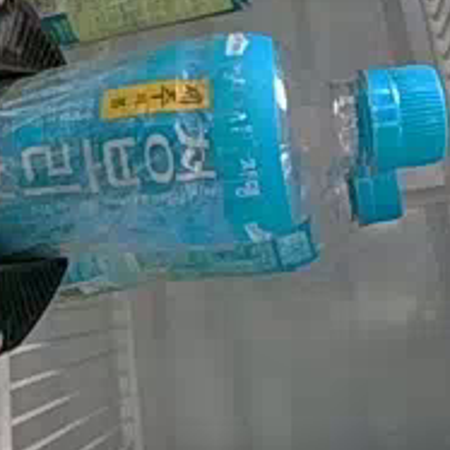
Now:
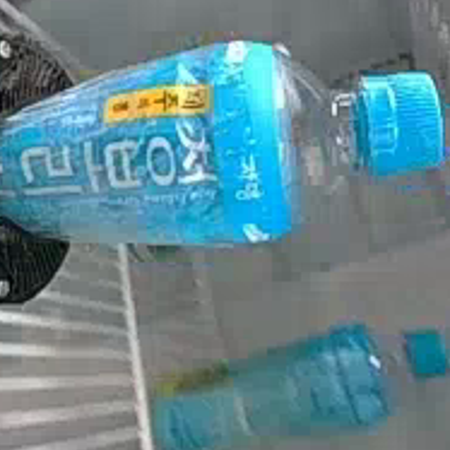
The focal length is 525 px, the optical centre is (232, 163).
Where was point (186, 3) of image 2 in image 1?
out of view
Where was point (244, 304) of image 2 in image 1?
hidden
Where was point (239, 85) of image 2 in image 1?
moved
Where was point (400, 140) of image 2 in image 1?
moved
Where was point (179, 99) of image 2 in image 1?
moved
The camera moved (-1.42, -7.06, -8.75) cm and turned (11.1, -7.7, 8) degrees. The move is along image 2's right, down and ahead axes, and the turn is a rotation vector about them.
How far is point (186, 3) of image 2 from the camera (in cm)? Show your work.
Same point in image 1: out of view, so can't triangulate
Estimated depth ≈ 42.1 cm
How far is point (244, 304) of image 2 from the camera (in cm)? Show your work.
Same point in image 1: hidden, so can't triangulate
Estimated depth ≈ 54.3 cm
